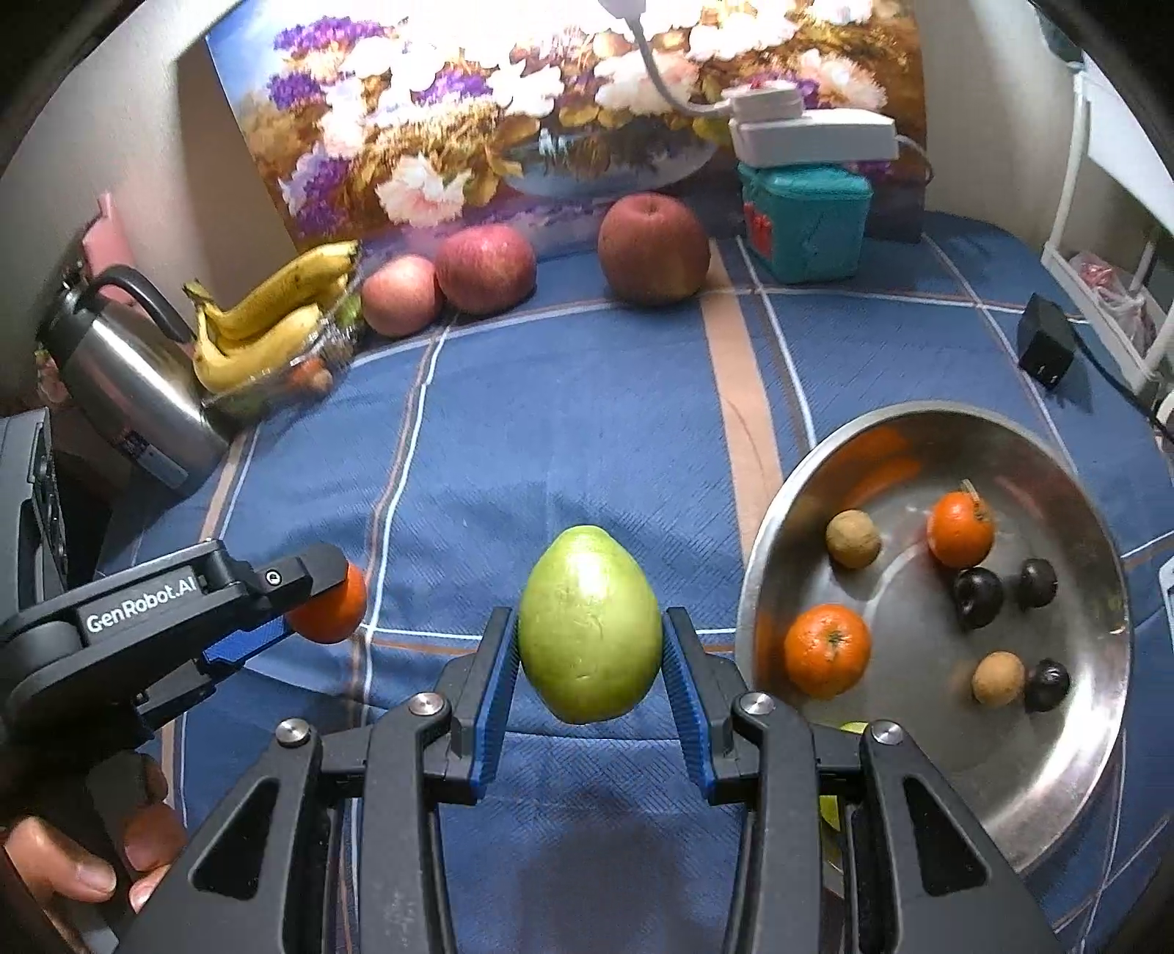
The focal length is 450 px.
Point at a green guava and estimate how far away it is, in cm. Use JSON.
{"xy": [589, 644], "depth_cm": 9.7}
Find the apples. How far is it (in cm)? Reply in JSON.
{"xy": [654, 248], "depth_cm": 24.3}
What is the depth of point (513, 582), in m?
0.213
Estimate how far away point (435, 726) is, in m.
0.069
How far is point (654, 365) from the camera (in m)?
0.253
